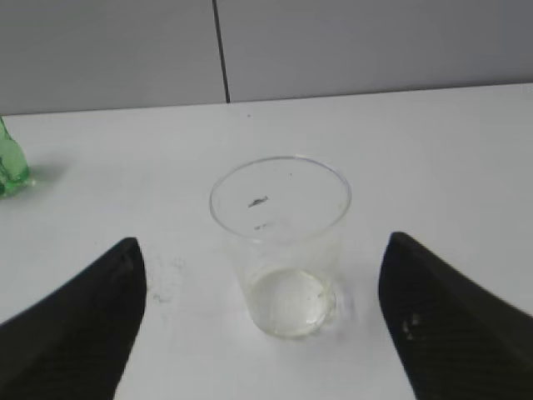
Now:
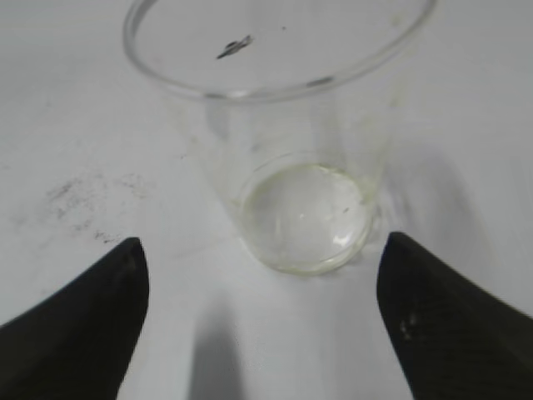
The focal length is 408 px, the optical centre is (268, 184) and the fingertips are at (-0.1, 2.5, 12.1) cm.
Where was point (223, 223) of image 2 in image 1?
[237, 299]
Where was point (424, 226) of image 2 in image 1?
[362, 319]
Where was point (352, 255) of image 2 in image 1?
[314, 329]
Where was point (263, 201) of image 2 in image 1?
[265, 288]
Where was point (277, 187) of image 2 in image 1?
[274, 280]
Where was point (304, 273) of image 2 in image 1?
[284, 337]
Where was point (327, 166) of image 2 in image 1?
[305, 271]
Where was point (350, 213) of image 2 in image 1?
[316, 303]
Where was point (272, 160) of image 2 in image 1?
[273, 265]
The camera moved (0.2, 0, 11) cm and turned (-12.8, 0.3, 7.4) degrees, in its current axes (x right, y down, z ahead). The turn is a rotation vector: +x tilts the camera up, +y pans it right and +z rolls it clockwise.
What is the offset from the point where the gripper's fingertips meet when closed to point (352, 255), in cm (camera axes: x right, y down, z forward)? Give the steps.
In image 1: (314, 329)
Lens distortion: small
With the camera's turn undone = (314, 329) rotated by (12.8, -0.3, -7.4) degrees = (321, 226)
Shift in x = 321 - 352 = -31 px
Pixels from centre = 321 - 268 = 53 px
Depth = (focal length · move right - pixels from centre · move ahead) / shift = (408 · 0.2 - 53 · 11) / (-31) = (81.6 - 583) / (-31) = -501.4 / (-31) = 16.2 cm
Right of the camera = (x - centre x) · depth / focal length = (352 - 268) · 16.2 / 408 = 3.3 cm
Down from the camera = (y - centre y) · depth / focal length = (255 - 184) · 16.2 / 408 = 2.8 cm
Offset = (right, down, depth) - fingertips = (3.3, 2.8, 16.2) - (-0.1, 2.5, 12.1) = (3.4, 0.3, 4.1) cm
Would the fingertips close on that exact spot? no
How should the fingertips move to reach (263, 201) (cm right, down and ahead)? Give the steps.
In image 1: (265, 288)
Lens distortion: small
With the camera's turn undone = (265, 288) rotated by (12.8, -0.3, -7.4) degrees = (270, 195)
Shift in x = 270 - 263 = 7 px, too small to triangulate
Depth ≈ 17.8 cm
Right of the camera = (x - centre x) · depth / focal length = (263 - 268) · 17.8 / 408 = -0.2 cm
Down from the camera = (y - centre y) · depth / focal length = (201 - 184) · 17.8 / 408 = 0.7 cm
Offset = (right, down, depth) - fingertips = (-0.2, 0.7, 17.8) - (-0.1, 2.5, 12.1) = (-0.1, -1.8, 5.7) cm
Would the fingertips close on that exact spot? no
